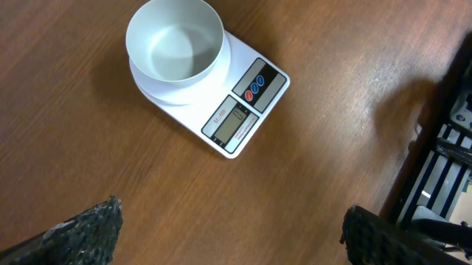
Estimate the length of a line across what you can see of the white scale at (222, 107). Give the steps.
Actual span ~ 15.2 cm
Opposite edges: (175, 119), (236, 38)
Span in the image = sqrt((236 - 175)**2 + (119 - 38)**2) = 101 px
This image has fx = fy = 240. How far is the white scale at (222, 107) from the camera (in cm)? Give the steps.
Depth = focal length * actual span / span in the image = 240 * 15.2 / 101 = 36.1 cm
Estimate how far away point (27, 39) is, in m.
0.381
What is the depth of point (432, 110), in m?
0.369
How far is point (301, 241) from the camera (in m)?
0.327
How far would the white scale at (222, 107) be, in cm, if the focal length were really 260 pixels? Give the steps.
Depth = focal length * actual span / span in the image = 260 * 15.2 / 101 = 39.1 cm
